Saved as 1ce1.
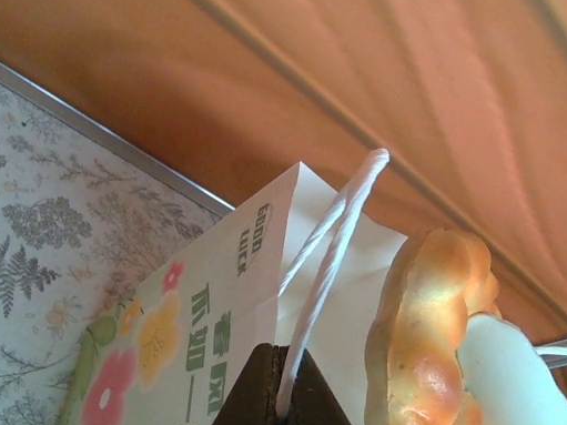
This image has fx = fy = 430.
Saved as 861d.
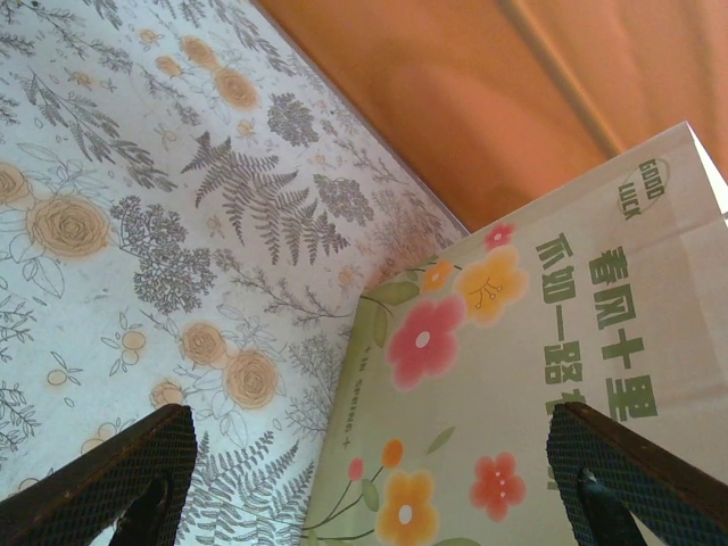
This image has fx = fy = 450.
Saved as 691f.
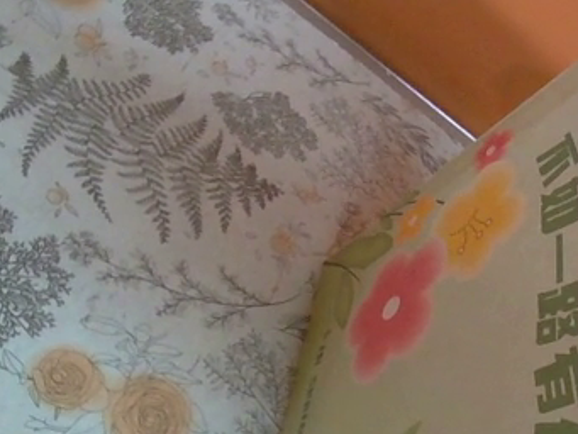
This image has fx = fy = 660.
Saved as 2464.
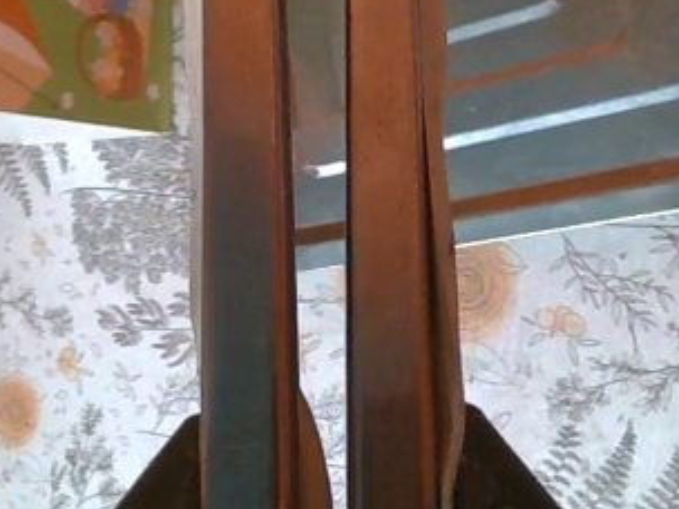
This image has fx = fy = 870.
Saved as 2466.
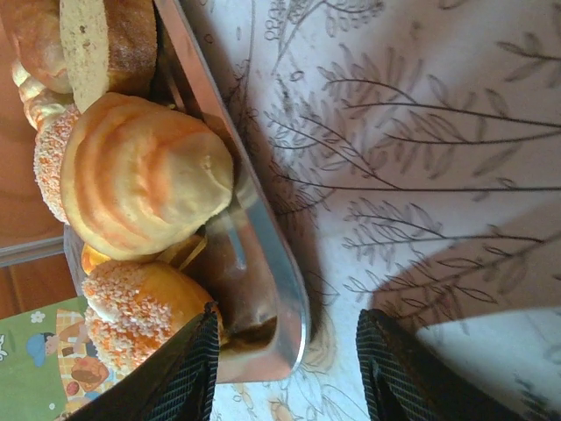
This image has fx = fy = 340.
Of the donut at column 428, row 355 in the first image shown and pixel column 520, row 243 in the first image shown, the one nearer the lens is the donut at column 428, row 355 in the first image shown.
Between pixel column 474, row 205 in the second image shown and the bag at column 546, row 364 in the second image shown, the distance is 401 mm.
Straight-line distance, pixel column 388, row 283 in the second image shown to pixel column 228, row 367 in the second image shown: 148 mm.
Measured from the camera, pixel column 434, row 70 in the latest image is 68 mm away.
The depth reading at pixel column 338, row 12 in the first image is 392 mm.
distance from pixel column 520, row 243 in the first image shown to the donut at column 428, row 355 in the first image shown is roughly 578 mm
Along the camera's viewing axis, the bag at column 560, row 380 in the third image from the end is 185 mm out.
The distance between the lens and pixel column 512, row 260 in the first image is 657 mm.
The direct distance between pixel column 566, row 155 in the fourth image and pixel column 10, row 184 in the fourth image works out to 318 mm.
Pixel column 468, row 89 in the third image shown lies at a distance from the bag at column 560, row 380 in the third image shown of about 414 mm.
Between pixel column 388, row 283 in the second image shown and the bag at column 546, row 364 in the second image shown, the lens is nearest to the bag at column 546, row 364 in the second image shown.
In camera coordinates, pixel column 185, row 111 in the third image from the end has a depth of 408 mm.
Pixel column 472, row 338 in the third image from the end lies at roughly 232 mm from the camera.
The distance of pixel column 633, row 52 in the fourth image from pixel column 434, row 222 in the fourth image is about 275 mm.
